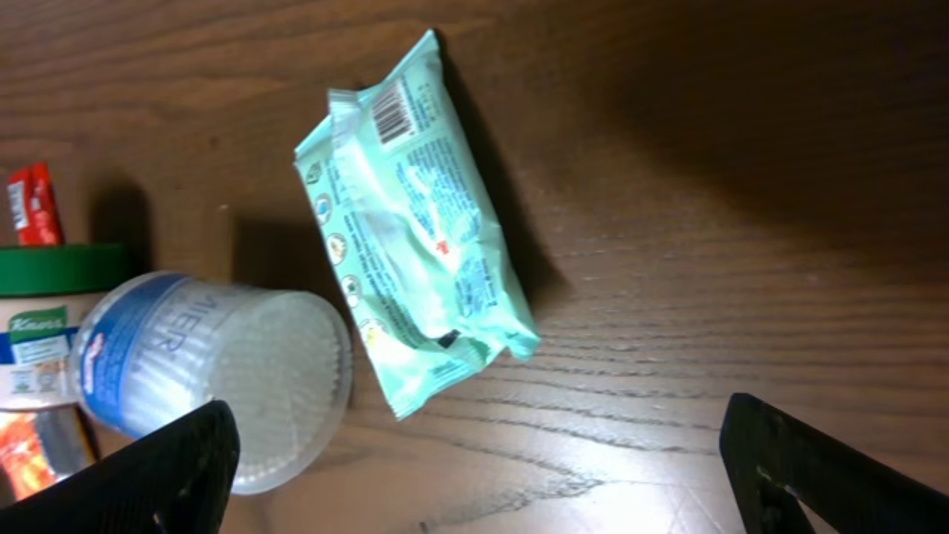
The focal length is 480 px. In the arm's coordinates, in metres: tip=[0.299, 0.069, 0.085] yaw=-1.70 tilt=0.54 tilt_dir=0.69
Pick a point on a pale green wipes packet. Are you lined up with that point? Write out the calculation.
Pale green wipes packet: at (407, 220)
Going straight down, the gripper lands at: (573, 341)
Error right in the picture ≈ -0.059 m
Error up in the picture ≈ 0.046 m
Picture right, in the arm's axes = (cos(yaw), sin(yaw)) = (cos(-1.70), sin(-1.70)) = (-0.129, -0.992)
Picture up, in the arm's axes = (-sin(yaw), cos(yaw)) = (0.992, -0.129)
Move = error right × picture right + error up × picture up = -0.059 × (-0.129, -0.992) + 0.046 × (0.992, -0.129) = (0.053, 0.053) m
New position = tip + move = (0.299, 0.069) + (0.053, 0.053) = (0.352, 0.122) m
Length of the move = √(0.053² + 0.053²) = 0.075 m
Lined up (within 0.02 m)? 0.075 ≥ 0.02, so no
